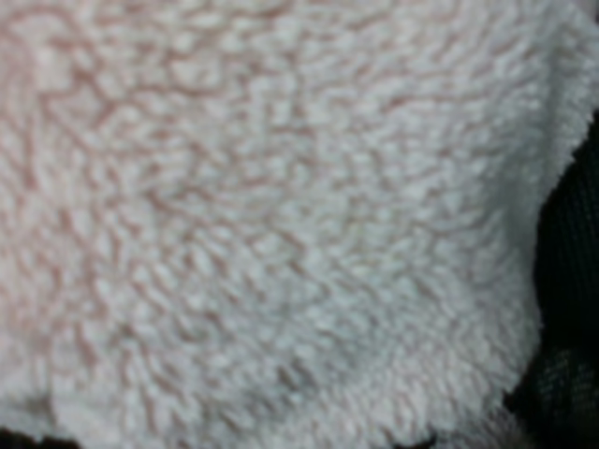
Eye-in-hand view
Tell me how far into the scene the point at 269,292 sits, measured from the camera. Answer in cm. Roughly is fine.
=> 5 centimetres.
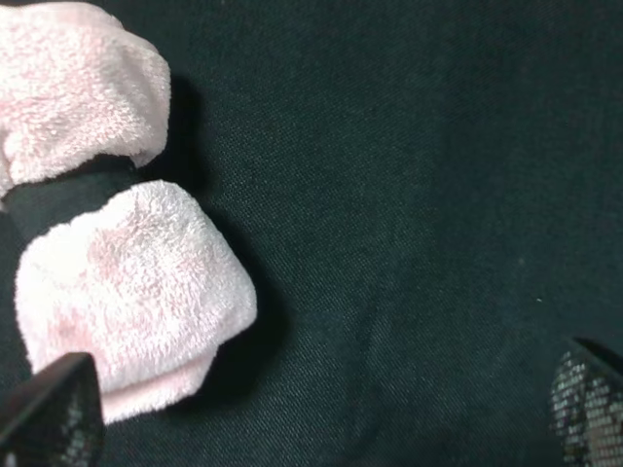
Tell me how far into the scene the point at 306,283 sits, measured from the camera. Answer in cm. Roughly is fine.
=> 32 centimetres.
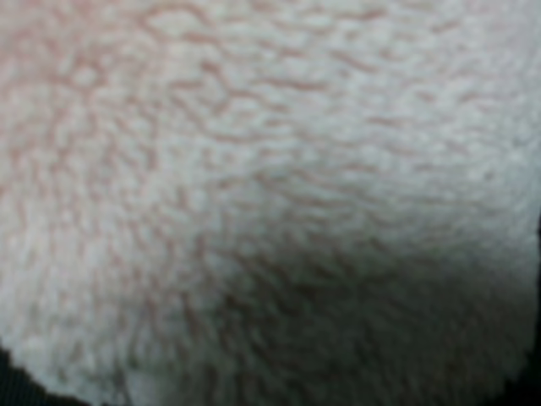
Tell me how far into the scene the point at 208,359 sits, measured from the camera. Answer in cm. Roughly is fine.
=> 7 centimetres.
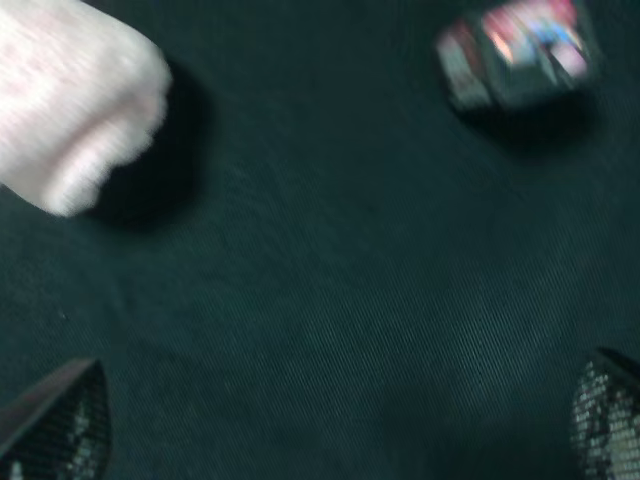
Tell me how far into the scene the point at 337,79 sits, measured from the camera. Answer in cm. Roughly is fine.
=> 32 centimetres.
